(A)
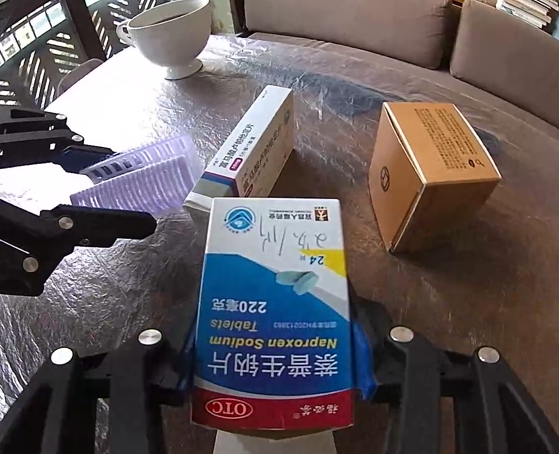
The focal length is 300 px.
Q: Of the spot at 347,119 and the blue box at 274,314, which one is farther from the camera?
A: The spot at 347,119
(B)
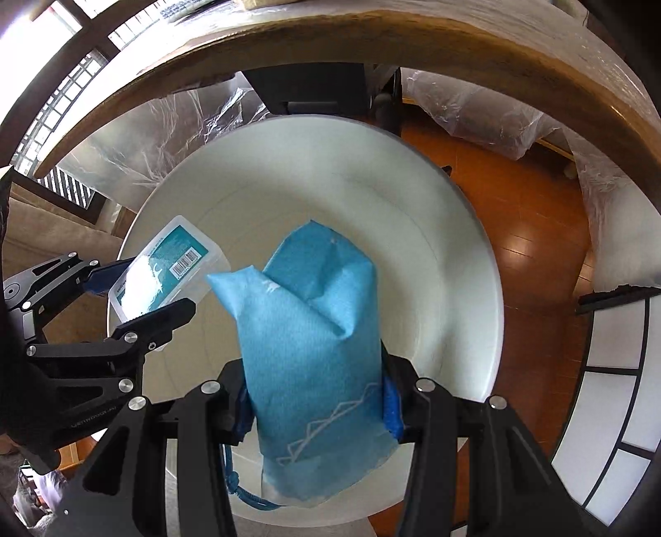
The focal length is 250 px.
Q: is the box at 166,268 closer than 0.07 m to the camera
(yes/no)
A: No
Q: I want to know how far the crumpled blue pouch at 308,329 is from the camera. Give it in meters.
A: 0.075 m
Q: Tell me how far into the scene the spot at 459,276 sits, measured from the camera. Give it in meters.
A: 0.128 m
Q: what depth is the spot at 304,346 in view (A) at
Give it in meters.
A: 0.079 m
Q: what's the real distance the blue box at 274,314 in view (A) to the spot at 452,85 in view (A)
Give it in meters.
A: 1.230 m
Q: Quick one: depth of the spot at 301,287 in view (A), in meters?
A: 0.088 m
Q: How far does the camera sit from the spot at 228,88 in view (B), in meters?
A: 0.440 m
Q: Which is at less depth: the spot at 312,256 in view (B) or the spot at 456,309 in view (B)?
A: The spot at 312,256 in view (B)
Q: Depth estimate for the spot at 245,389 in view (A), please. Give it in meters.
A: 0.073 m
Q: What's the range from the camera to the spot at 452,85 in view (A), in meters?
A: 0.946 m
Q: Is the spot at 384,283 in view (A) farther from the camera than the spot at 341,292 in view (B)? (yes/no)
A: Yes
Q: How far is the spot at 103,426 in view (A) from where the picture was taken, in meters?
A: 0.111 m
